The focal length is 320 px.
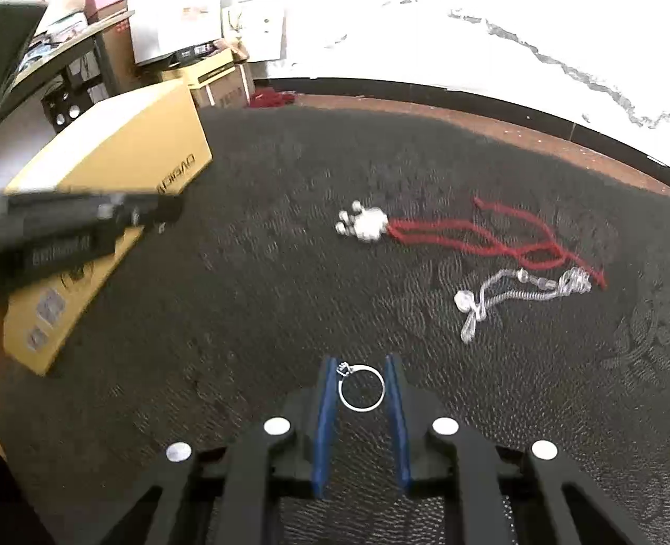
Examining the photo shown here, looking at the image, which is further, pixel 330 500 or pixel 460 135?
pixel 460 135

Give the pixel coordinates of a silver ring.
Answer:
(360, 389)

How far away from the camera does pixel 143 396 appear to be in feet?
0.600

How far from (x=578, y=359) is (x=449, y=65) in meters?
1.460

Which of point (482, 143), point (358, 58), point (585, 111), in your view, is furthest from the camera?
point (358, 58)

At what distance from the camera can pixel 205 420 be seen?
0.171 metres

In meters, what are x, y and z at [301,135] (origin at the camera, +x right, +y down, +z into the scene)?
(-0.042, -0.165, 0.364)

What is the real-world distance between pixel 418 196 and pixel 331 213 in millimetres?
78

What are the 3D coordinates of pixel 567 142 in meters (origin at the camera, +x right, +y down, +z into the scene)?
(1.074, -0.635, 1.134)

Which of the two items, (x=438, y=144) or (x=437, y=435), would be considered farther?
(x=438, y=144)

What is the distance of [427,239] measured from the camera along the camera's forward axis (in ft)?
0.779

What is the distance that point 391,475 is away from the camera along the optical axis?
142mm

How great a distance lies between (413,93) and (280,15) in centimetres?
78.2

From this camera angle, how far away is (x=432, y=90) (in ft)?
4.271

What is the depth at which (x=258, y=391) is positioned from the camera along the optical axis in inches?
7.09

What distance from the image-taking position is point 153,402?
18.0cm

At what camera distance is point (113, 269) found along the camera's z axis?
263 millimetres

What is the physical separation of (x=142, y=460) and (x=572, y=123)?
1714 mm
